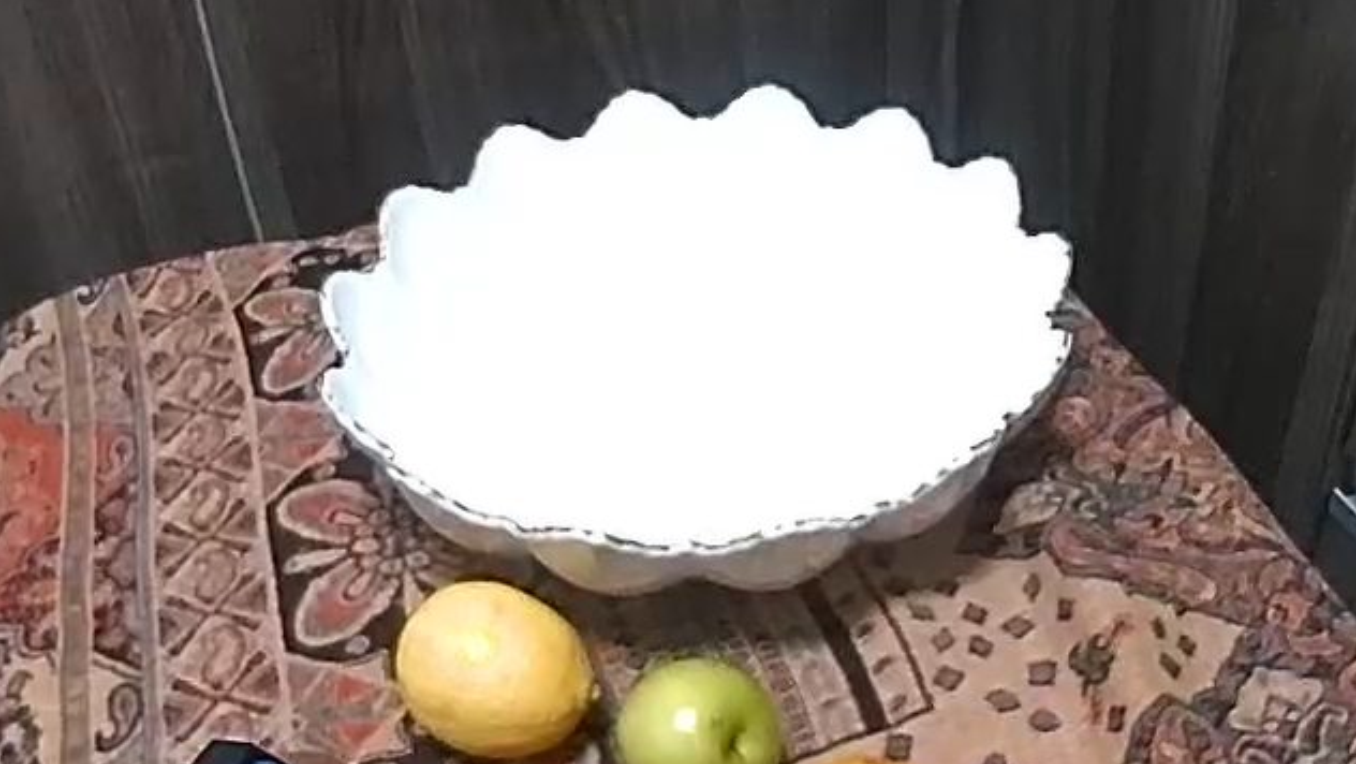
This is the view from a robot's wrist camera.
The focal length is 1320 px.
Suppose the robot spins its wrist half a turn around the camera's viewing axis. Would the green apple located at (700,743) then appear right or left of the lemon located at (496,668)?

left

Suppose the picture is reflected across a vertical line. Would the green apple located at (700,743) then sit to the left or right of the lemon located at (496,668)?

left

